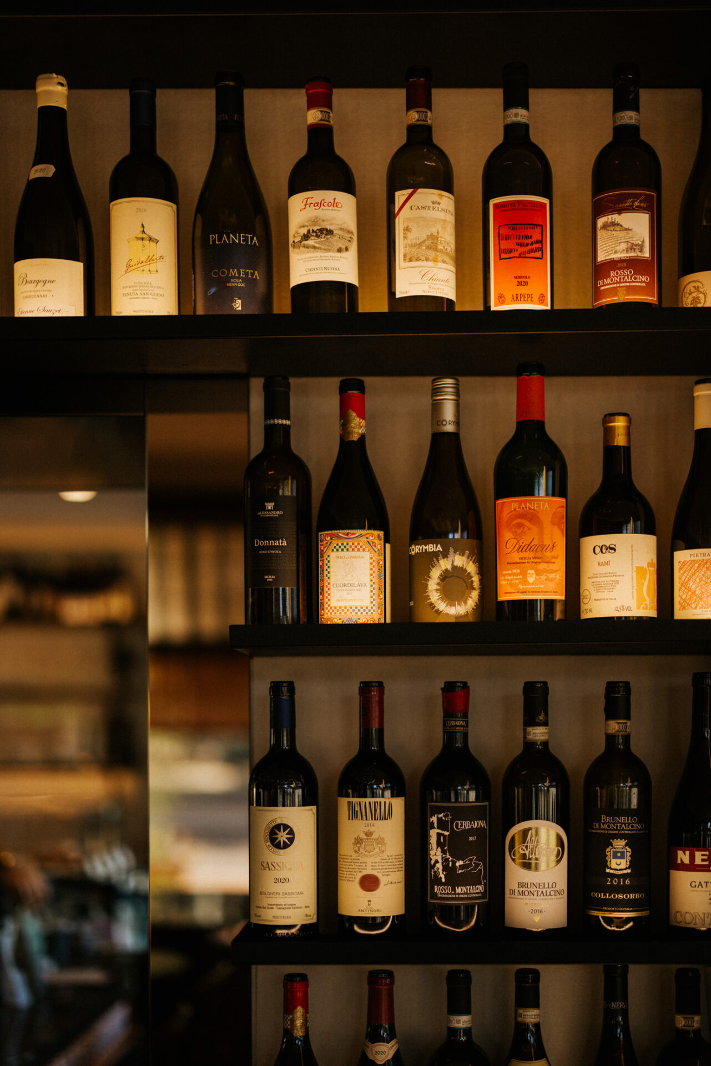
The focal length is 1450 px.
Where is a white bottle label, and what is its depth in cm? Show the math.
Position in the image: (282, 866)
Opposite edges: (282, 807), (282, 924)
Size in pixels = 924 − 807 = 117 px
True size ≈ 14.0 cm
Depth = focal length × true size ÷ size in pixels = 1450 × 14.0 ÷ 117 = 173.5 cm
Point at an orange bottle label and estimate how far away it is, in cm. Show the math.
Position in the image: (531, 547)
Opposite edges: (530, 598), (531, 496)
Size in pixels = √((531 − 530)² + (598 − 496)²) = 102 px
True size ≈ 12.3 cm
Depth = focal length × true size ÷ size in pixels = 1450 × 12.3 ÷ 102 = 174.9 cm
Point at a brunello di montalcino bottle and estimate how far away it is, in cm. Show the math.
Position in the image: (617, 828)
Opposite edges: (615, 681), (617, 935)
Size in pixels = √((617 − 615)² + (935 − 681)²) = 254 px
True size ≈ 30.6 cm
Depth = focal length × true size ÷ size in pixels = 1450 × 30.6 ÷ 254 = 174.7 cm
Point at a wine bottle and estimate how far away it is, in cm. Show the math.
Position in the image: (530, 512)
Opposite edges: (530, 362), (530, 621)
Size in pixels = 621 − 362 = 259 px
True size ≈ 31.2 cm
Depth = focal length × true size ÷ size in pixels = 1450 × 31.2 ÷ 259 = 174.7 cm
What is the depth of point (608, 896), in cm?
173.1
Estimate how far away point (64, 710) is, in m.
1.958
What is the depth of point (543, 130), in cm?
195.1
